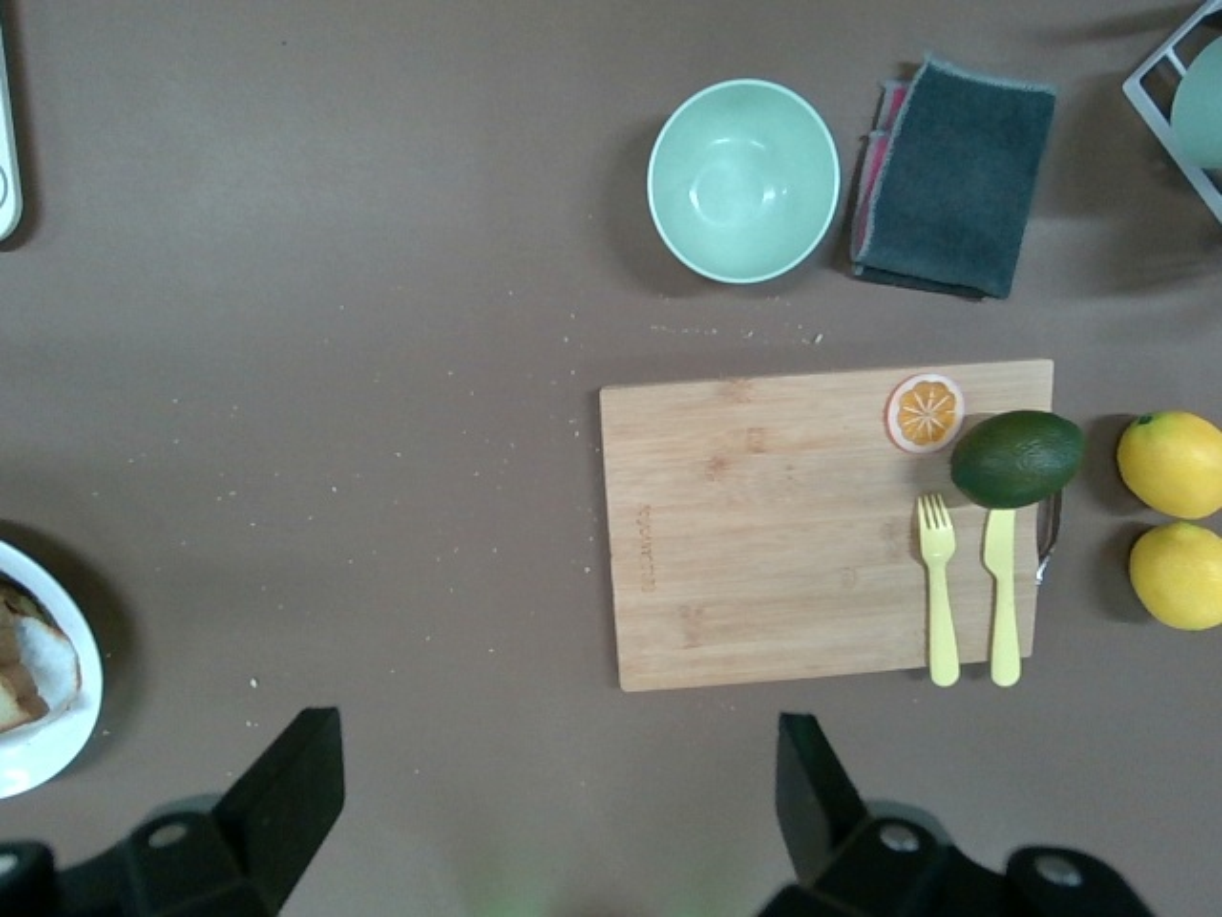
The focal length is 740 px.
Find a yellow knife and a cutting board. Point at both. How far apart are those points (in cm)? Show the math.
Yellow knife: pixel (999, 526), depth ≈ 54.8 cm
Cutting board: pixel (760, 495), depth ≈ 53.9 cm
Gap in the image plane ≈ 18.2 cm
Depth gap = 54.8 - 53.9 = 0.9 cm
Straight-line distance = √(gap in the image plane² + depth gap²) = √(18.2² + 0.9²) = 18.2 cm
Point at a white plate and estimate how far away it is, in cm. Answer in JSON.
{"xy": [35, 749], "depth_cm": 55.1}
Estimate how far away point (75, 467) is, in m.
0.531
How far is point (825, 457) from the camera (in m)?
0.534
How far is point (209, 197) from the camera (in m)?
0.492
